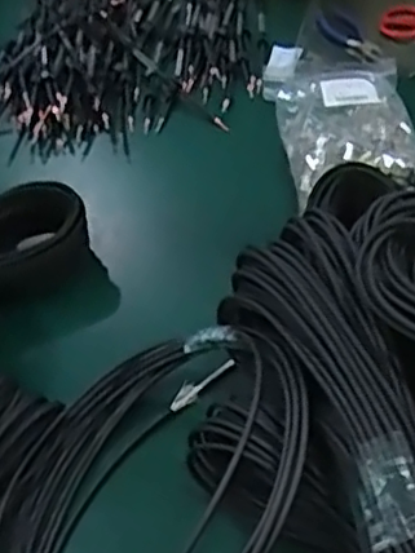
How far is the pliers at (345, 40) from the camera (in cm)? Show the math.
Edge pixels: (319, 15), (378, 60)
Actual size across the line of sight ≈ 10.8 cm
Size in pixels = √((378 − 319)² + (60 − 15)²) = 74 px
Focal length ≈ 770 px
Distance = focal length × actual size / size in pixels = 770 × 10.8 / 74 = 112.4 cm
